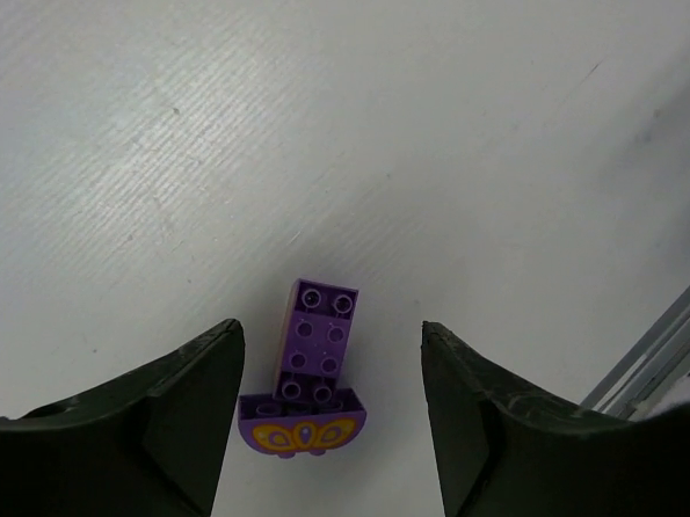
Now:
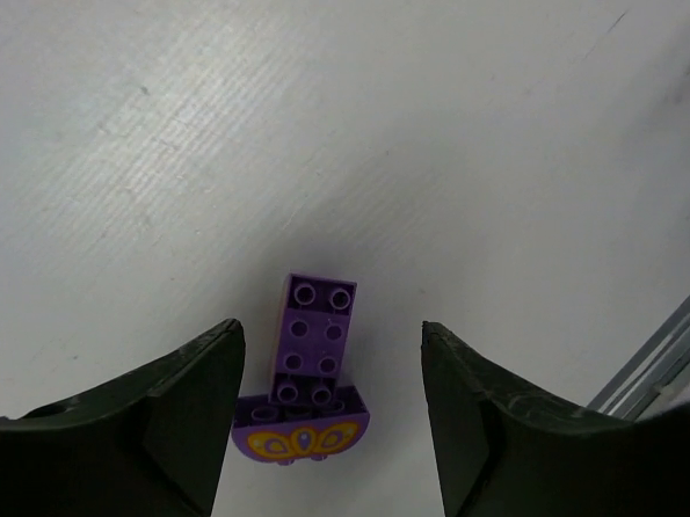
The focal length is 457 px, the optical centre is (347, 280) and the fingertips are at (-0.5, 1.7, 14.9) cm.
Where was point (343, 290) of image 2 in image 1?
[346, 296]
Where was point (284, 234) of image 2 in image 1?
[293, 245]
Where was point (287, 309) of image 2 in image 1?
[294, 311]
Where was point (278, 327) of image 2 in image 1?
[285, 328]
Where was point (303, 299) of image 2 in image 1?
[309, 303]
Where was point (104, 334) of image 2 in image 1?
[124, 330]
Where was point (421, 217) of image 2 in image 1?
[419, 232]
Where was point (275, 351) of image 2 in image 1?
[281, 350]
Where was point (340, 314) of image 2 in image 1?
[342, 318]
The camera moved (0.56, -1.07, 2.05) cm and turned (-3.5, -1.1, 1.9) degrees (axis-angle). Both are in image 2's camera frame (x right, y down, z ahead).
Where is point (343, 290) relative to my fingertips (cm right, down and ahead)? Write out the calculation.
Same point in image 1: (346, 296)
Lens distortion: small
Without the rotation = (346, 296) rotated by (3.5, 1.1, -1.9) degrees = (355, 268)
Shift in y = 268 - 290 = -22 px
Pixels from centre = 268 - 280 = -12 px
Depth = (focal length × move down - pixels from centre × move ahead) / shift = (457 × (-1.07) - (-12) × 2.05) / (-22) = (-488.99 - (-24.6)) / (-22) = -464.39 / (-22) = 21.1 cm
Right of the camera = (x - centre x) × depth / focal length = (343 - 347) × 21.1 / 457 = -0.2 cm
Down from the camera = (y - centre y) × depth / focal length = (290 - 280) × 21.1 / 457 = 0.5 cm
From the fingertips = (right, down, depth) - fingertips = (-0.2, 0.5, 21.1) - (-0.5, 1.7, 14.9) = (0.3, -1.2, 6.2) cm
Would closing now pinch that exact spot? no
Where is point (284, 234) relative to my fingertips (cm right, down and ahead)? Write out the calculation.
Same point in image 1: (293, 245)
Lens distortion: small
Without the rotation = (293, 245) rotated by (3.5, 1.1, -1.9) degrees = (300, 219)
Shift in x = 300 - 284 = 16 px
Pixels from centre = 300 - 347 = -47 px
Depth = (focal length × move right - pixels from centre × move ahead) / shift = (457 × 0.56 - (-47) × 2.05) / 16 = (255.92 - (-96.35)) / 16 = 352.27 / 16 = 22.0 cm
Right of the camera = (x - centre x) × depth / focal length = (284 - 347) × 22.0 / 457 = -3.0 cm
Down from the camera = (y - centre y) × depth / focal length = (234 - 280) × 22.0 / 457 = -2.2 cm
From the fingertips = (right, down, depth) - fingertips = (-3.0, -2.2, 22.0) - (-0.5, 1.7, 14.9) = (-2.5, -3.9, 7.1) cm
Would closing now pinch that exact spot? no
